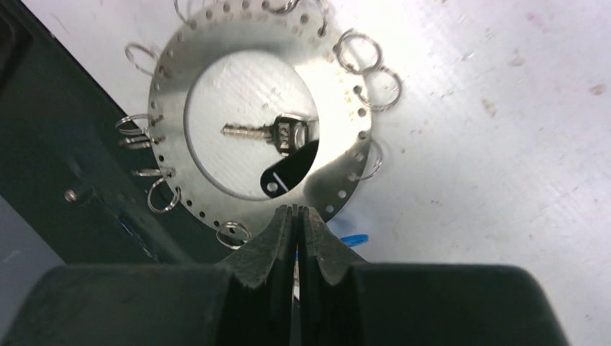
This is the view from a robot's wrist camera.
> What's the depth of the surface at column 215, row 244 in this frame? A rough figure will do. Say it as you would aloud.
twenty-one centimetres
> How far into the scene is the surface at column 279, row 181, counting from the camera? A rough figure will do. Say it as you would aloud.
eighteen centimetres
> Estimate depth: the surface at column 83, row 39. A rough figure will do. Say it as you would aloud.
twenty centimetres
